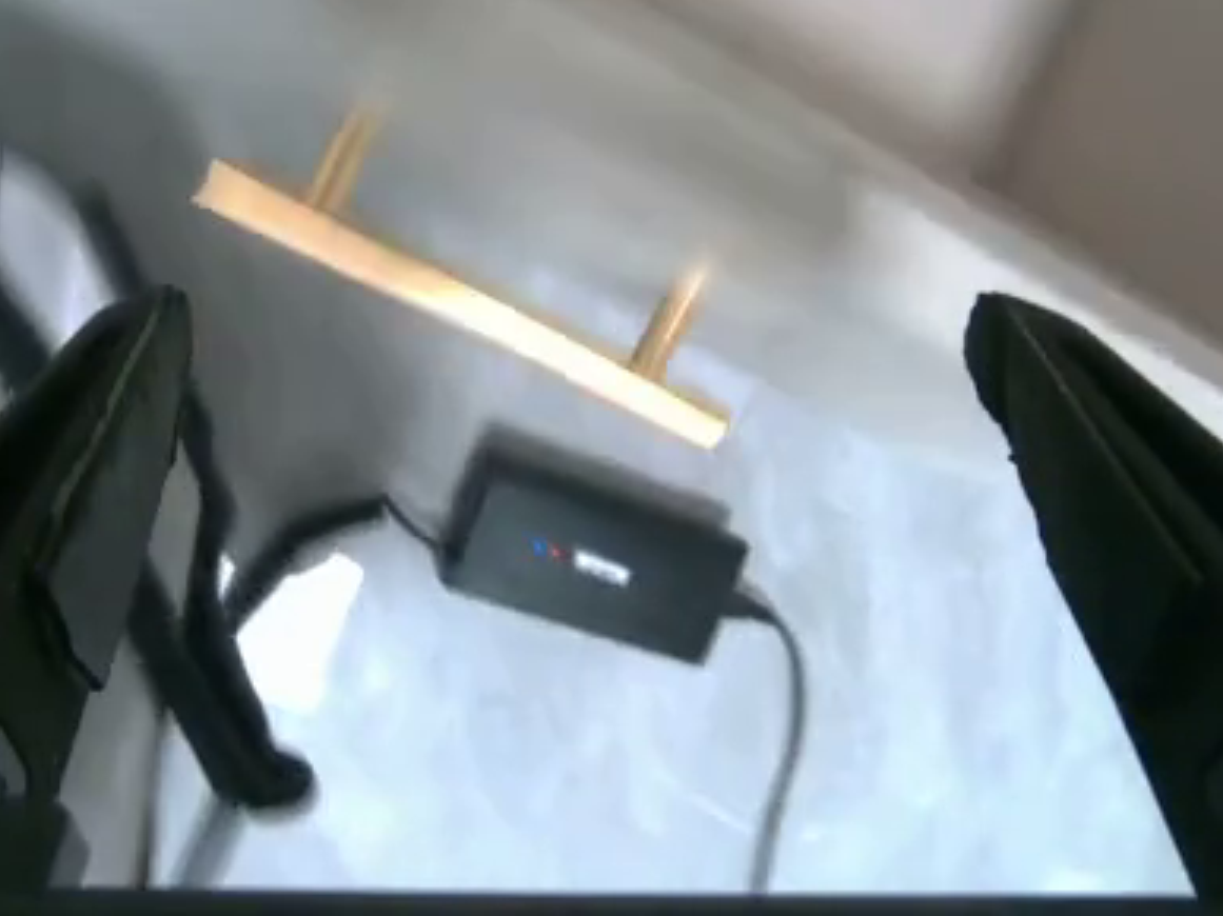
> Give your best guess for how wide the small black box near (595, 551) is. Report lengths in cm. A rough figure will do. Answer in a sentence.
The small black box near (595, 551) measures 12 cm across.
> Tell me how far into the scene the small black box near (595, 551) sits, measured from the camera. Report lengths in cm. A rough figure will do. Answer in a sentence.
The small black box near (595, 551) appears at a camera distance of 79 cm.
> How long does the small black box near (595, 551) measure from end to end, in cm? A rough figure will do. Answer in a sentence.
Along its longest axis, the small black box near (595, 551) measures 24 cm.
